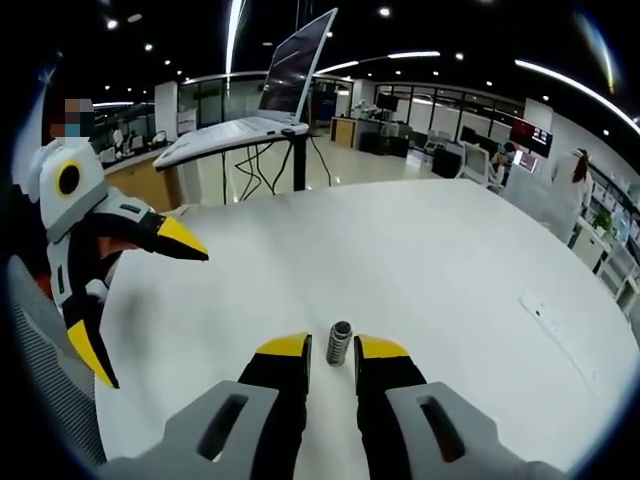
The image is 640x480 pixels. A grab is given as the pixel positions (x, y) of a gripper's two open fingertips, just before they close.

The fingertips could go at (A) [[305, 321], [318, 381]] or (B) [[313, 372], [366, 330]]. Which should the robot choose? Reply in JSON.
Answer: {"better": "B", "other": "slips"}

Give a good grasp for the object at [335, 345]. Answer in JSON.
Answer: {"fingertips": [[330, 319], [344, 377]]}

